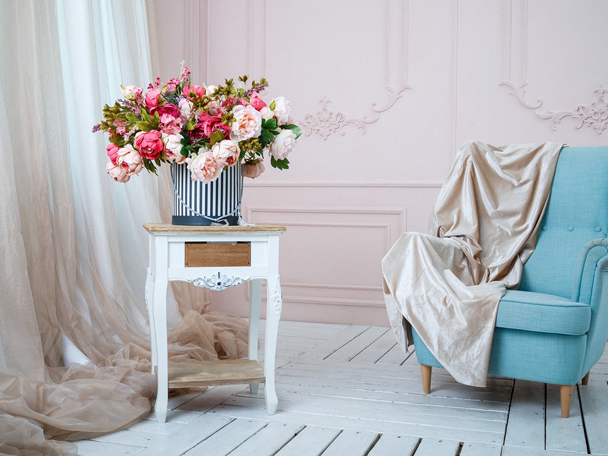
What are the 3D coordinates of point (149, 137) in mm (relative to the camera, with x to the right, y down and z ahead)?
(-464, -271, 1700)

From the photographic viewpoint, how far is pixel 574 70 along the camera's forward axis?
316 cm

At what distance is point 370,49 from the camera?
3527 millimetres

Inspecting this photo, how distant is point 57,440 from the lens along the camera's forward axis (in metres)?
1.63

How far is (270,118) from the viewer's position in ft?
6.05

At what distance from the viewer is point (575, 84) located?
3161 millimetres

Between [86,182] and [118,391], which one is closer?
[118,391]

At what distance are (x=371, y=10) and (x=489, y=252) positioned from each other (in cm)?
186

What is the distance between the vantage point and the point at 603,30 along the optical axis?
10.2 ft

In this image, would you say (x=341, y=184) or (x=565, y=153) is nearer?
(x=565, y=153)

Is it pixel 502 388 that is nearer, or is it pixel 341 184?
pixel 502 388

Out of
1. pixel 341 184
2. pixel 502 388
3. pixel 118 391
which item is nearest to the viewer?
pixel 118 391

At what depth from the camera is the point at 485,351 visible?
1.95m

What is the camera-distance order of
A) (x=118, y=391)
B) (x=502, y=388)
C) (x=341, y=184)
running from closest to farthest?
(x=118, y=391)
(x=502, y=388)
(x=341, y=184)

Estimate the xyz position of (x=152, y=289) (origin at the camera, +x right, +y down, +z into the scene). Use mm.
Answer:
(-488, 200, 1834)

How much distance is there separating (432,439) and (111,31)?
2.32m

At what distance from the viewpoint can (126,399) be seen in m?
1.82

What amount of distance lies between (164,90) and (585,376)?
194 centimetres

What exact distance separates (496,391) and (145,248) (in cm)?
170

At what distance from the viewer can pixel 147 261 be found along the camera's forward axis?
2754 mm

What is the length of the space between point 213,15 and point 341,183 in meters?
1.47

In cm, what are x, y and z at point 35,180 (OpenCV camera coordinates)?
(-102, -18, 217)

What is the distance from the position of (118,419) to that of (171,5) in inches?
121
